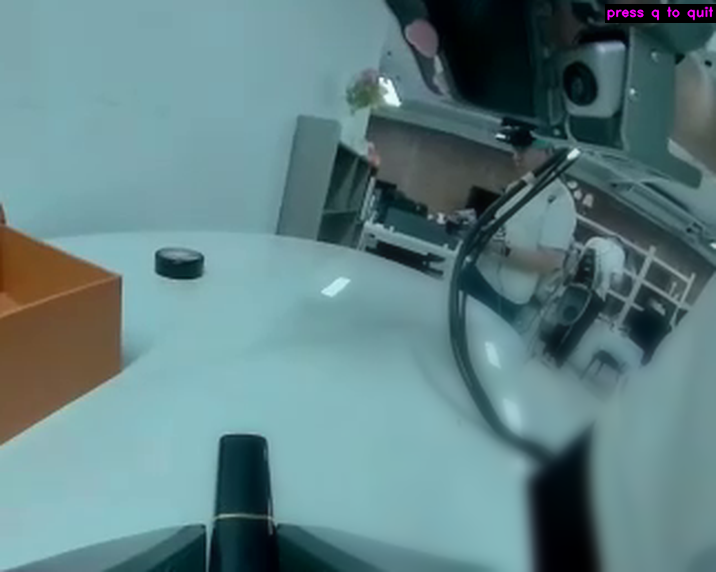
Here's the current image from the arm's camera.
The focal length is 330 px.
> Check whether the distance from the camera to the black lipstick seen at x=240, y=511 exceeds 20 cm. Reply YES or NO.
NO.
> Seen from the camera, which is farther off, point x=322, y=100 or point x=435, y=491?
Point x=322, y=100.
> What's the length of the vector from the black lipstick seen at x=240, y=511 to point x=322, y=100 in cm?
124.0 cm.
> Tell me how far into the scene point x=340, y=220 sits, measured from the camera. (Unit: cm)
131.7 cm.
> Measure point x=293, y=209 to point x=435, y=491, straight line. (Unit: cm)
98.9 cm.
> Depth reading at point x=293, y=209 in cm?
104.9 cm.
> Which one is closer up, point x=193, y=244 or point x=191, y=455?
Point x=191, y=455.
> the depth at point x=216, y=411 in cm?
14.5 cm.
